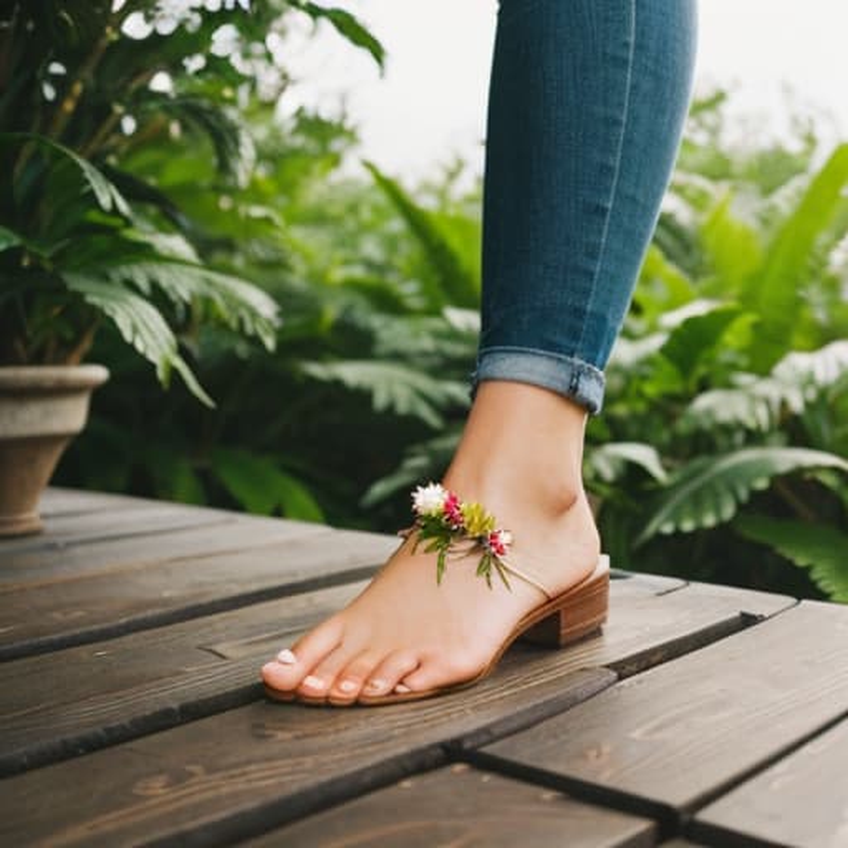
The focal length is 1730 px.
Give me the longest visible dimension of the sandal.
0.25 meters
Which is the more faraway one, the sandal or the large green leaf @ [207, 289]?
the large green leaf
